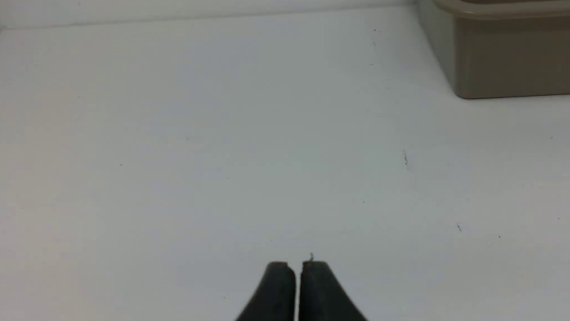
<question>Is point (x=381, y=28) in excess of 30 cm from the lens? Yes or no?</question>
<answer>yes</answer>
<question>Estimate the distance from the camera to point (x=546, y=117). I need it in centimeters. Number only.</question>
<answer>39.0</answer>
<question>Check whether point (x=349, y=229) lies at a greater depth than point (x=207, y=161). Yes or no?</question>
<answer>no</answer>
<question>Quick one: depth of point (x=269, y=126) (centimeters)? Number only.</question>
<answer>40.5</answer>
<question>What is the true 3D distance from point (x=269, y=126) to point (x=207, y=161) (centimeters)? Number only.</question>
<answer>6.1</answer>
